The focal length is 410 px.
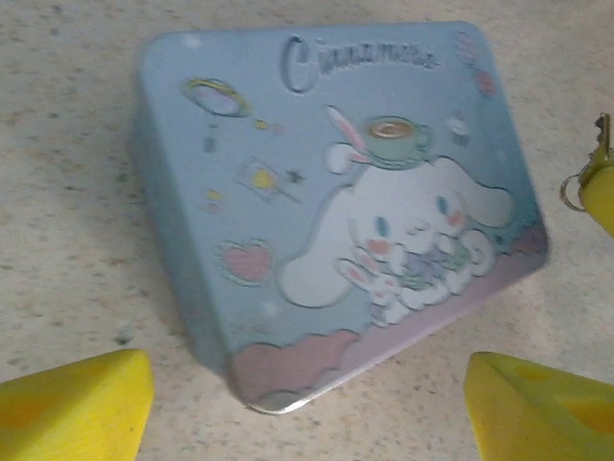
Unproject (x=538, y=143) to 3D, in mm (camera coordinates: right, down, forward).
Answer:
(196, -74, 344)

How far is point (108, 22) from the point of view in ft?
0.640

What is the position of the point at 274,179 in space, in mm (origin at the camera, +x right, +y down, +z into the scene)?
(-11, -18, 140)

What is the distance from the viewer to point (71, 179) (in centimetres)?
17.9

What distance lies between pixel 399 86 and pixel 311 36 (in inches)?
1.73

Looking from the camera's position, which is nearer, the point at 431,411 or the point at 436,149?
the point at 436,149

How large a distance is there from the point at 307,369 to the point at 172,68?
0.351 feet

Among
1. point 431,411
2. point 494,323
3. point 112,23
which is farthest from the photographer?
point 494,323

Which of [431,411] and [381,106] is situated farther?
[431,411]

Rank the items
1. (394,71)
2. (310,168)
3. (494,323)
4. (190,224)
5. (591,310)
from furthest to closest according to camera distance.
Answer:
(591,310) → (494,323) → (394,71) → (310,168) → (190,224)

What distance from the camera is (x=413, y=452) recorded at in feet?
0.788

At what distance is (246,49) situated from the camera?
142 millimetres

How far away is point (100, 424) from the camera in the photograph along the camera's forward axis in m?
0.072

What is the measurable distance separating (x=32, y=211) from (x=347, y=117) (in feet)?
0.452

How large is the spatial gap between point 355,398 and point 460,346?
8.6 centimetres

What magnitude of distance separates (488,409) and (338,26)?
0.474ft

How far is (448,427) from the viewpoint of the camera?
0.254 m

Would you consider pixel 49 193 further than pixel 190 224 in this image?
Yes

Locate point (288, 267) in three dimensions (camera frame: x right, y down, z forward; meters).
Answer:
(-0.006, 0.012, 0.138)

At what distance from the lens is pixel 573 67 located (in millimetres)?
388

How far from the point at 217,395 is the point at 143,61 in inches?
5.84

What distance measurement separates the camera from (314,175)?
14.8 centimetres

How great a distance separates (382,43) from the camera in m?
0.172
